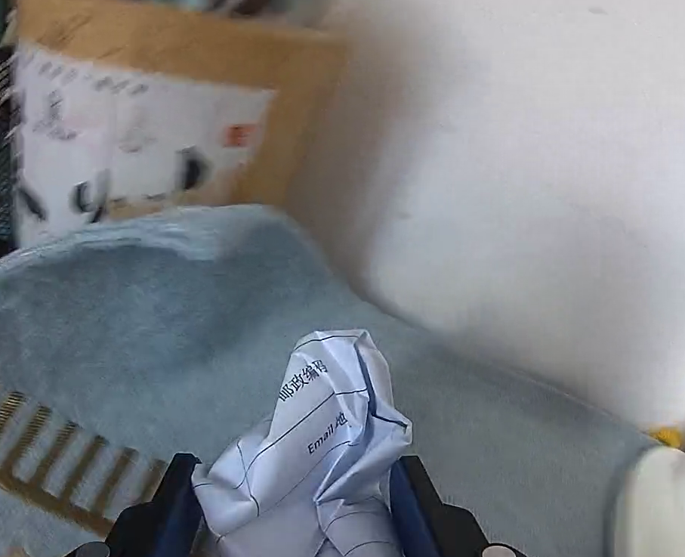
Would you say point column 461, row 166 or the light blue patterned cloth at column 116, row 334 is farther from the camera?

Point column 461, row 166 is more distant.

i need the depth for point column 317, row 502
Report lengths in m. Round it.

It's about 0.09m away.

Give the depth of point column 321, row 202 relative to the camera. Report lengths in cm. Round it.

Depth: 24cm.

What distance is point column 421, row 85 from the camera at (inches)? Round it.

The depth is 8in.

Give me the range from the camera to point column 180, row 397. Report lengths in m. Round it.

The camera is 0.14m from point column 180, row 397.

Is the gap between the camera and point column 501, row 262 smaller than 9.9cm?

no

